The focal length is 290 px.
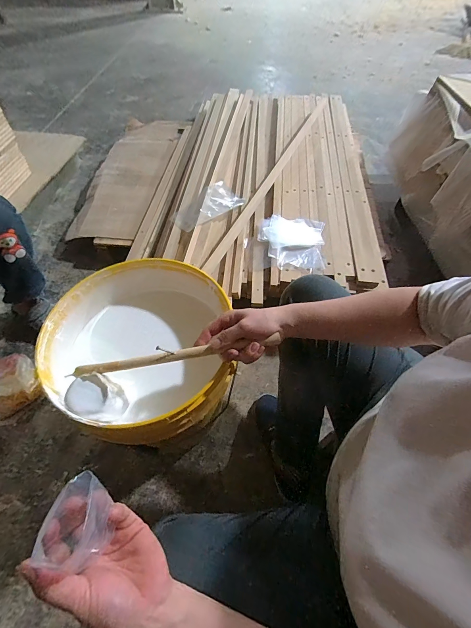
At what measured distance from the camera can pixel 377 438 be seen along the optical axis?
300 millimetres

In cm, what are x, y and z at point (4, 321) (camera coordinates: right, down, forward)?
(-73.6, 2.3, 91.7)

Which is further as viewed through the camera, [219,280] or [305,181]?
[305,181]

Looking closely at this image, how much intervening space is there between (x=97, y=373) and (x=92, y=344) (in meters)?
0.155

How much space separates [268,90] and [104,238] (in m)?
1.727

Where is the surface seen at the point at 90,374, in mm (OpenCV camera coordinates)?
(-216, 90, 433)

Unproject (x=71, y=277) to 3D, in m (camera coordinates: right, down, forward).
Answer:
(-0.584, -0.132, 1.024)

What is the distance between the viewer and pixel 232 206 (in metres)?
0.883

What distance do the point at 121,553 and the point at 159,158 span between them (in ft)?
4.466

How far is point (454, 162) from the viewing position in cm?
91.3

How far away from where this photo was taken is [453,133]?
2.770ft

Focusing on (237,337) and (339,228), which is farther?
(339,228)

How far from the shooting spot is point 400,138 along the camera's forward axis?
1080mm

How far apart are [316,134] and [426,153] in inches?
15.97

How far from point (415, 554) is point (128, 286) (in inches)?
22.50

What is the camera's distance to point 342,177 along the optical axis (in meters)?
1.011

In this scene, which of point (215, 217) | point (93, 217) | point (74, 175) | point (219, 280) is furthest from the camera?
point (74, 175)

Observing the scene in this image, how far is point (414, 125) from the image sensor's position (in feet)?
3.438

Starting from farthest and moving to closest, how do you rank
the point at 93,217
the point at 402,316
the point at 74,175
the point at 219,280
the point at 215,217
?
the point at 74,175 > the point at 93,217 > the point at 215,217 > the point at 219,280 > the point at 402,316

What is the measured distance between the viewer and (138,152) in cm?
125.3

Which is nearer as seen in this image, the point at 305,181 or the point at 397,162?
the point at 305,181

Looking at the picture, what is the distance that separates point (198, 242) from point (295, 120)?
31.94 inches

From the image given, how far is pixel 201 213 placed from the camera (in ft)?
2.698
